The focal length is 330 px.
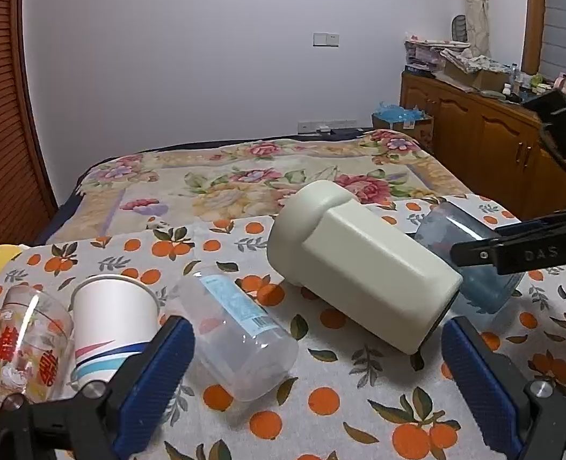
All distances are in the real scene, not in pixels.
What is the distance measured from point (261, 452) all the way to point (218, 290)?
0.108 m

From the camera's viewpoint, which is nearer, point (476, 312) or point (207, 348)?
point (207, 348)

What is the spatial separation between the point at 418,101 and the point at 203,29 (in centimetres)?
147.6

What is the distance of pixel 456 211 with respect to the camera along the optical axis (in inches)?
10.79

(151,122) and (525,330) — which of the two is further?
(151,122)

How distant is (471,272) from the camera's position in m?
0.242

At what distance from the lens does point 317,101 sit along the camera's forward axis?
2.123 metres

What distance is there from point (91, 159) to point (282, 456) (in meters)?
2.306

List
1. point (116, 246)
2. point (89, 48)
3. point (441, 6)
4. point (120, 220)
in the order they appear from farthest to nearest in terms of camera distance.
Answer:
point (441, 6) > point (89, 48) > point (120, 220) > point (116, 246)

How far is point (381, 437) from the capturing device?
17.2 centimetres

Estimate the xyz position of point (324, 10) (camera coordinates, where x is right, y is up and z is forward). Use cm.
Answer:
(22.8, 140.7, 176.6)

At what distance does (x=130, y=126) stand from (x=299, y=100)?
3.718ft

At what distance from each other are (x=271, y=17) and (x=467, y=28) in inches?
50.54

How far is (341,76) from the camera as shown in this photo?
2.049m

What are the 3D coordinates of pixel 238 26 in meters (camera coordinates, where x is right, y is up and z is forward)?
(-0.303, 1.238, 1.732)

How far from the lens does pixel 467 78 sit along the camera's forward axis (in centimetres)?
147.9

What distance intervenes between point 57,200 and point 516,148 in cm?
288.5

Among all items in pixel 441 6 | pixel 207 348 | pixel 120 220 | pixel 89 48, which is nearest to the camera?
pixel 207 348

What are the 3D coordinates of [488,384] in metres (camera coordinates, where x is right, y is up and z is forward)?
(0.056, -0.043, 0.071)

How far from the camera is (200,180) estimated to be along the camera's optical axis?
109.9 cm

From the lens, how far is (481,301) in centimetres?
24.1

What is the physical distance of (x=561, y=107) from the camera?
135mm

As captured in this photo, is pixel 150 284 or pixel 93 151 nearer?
pixel 150 284
